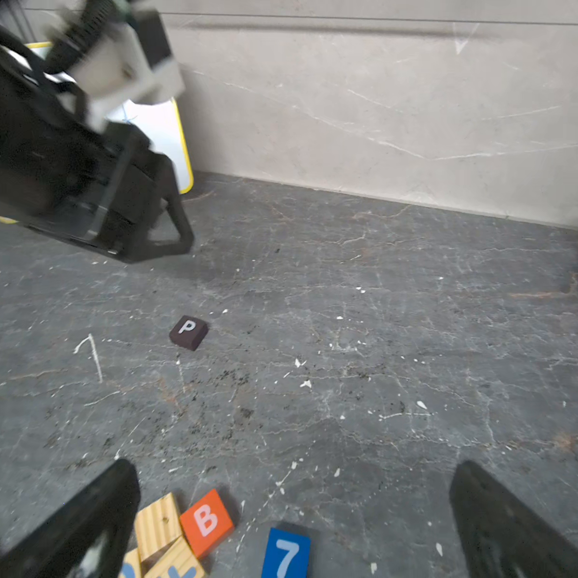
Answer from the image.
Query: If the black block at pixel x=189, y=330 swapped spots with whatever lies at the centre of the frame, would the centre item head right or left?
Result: left
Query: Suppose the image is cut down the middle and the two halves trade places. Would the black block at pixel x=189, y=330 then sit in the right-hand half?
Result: yes
